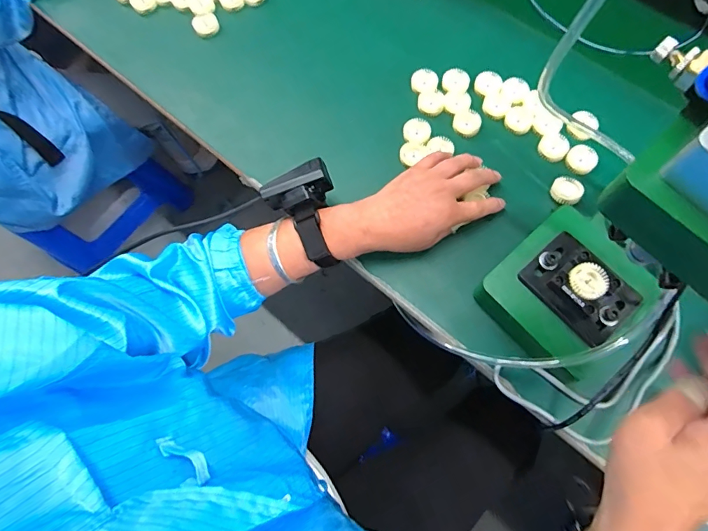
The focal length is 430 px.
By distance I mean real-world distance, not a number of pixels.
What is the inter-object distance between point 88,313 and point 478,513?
0.549 metres

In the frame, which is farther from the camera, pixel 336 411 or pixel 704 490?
pixel 336 411

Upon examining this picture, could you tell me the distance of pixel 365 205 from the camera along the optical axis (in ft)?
1.420

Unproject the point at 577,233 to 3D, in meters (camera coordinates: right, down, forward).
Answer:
(0.217, -0.031, 0.403)

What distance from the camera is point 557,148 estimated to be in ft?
1.551

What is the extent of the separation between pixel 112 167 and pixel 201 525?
931 mm

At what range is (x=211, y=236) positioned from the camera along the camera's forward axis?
0.445 m

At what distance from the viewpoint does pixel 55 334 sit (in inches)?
9.59

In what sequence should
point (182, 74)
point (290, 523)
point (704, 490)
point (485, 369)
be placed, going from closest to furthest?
point (704, 490) < point (290, 523) < point (485, 369) < point (182, 74)

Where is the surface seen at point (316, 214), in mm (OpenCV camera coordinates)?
(-35, -50, 422)

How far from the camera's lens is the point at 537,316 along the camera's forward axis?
0.392 m

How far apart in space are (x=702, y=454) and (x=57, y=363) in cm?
34.5

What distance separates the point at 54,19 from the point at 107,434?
24.56 inches

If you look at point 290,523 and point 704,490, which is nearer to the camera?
point 704,490

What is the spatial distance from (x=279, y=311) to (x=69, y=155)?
72.0 centimetres

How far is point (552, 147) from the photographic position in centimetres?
47.6

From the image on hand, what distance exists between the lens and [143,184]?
1.328 meters

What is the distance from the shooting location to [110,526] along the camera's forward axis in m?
0.202

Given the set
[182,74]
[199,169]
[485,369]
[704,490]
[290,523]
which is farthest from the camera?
[199,169]

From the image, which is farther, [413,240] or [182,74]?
[182,74]

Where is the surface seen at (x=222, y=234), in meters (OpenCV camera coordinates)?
(-0.135, -0.033, 0.451)

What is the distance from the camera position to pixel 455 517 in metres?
0.583

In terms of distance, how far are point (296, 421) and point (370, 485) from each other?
0.498 feet
